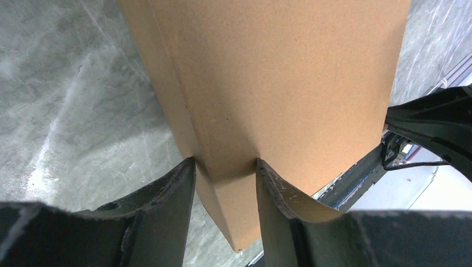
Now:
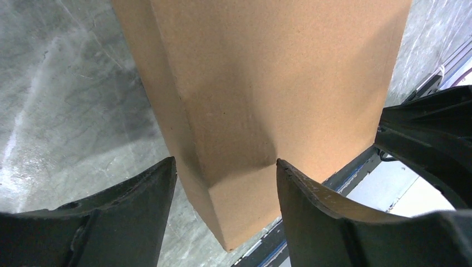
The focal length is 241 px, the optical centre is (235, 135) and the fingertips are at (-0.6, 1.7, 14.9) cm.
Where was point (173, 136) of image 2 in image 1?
[184, 141]
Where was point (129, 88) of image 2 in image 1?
[149, 98]
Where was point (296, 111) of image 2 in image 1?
[297, 114]
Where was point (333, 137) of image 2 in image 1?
[337, 138]
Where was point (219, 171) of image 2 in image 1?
[224, 173]
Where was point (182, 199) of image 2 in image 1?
[195, 202]
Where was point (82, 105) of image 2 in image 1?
[108, 113]
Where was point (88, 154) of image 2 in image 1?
[110, 159]
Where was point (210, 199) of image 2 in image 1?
[217, 200]
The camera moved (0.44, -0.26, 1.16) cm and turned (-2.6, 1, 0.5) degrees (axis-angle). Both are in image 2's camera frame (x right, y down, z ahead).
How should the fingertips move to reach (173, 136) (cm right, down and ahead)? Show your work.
Same point in image 1: (184, 141)
Lens distortion: small
With the camera's turn undone = (184, 141) rotated by (2.6, -1, -0.5) degrees = (180, 131)
Disparity in x = 180 - 173 = 7 px, too small to triangulate
Depth by eye ≈ 14.1 cm
Right of the camera = (x - centre x) * depth / focal length = (173 - 235) * 14.1 / 241 = -3.6 cm
Down from the camera = (y - centre y) * depth / focal length = (136 - 135) * 14.1 / 241 = 0.1 cm
From the fingertips = (right, down, depth) - fingertips = (-3.6, 0.1, 14.1) - (-0.6, 1.7, 14.9) = (-3.0, -1.6, -0.8) cm
Between the fingers? maybe
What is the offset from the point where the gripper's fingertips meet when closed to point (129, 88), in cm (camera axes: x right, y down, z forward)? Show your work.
Same point in image 1: (149, 98)
Lens distortion: small
With the camera's turn undone = (149, 98) rotated by (2.6, -1, -0.5) degrees = (143, 87)
Disparity in x = 143 - 129 = 14 px
Pixels from centre = 143 - 235 = -92 px
Depth = (focal length * move right - pixels from centre * move ahead) / disparity = (241 * 0.44 - (-92) * 1.16) / 14 = (106.04 - (-106.72)) / 14 = 212.76 / 14 = 15.2 cm
Right of the camera = (x - centre x) * depth / focal length = (129 - 235) * 15.2 / 241 = -6.7 cm
Down from the camera = (y - centre y) * depth / focal length = (88 - 135) * 15.2 / 241 = -3.0 cm
From the fingertips = (right, down, depth) - fingertips = (-6.7, -3.0, 15.2) - (-0.6, 1.7, 14.9) = (-6.1, -4.7, 0.3) cm
Between the fingers? no
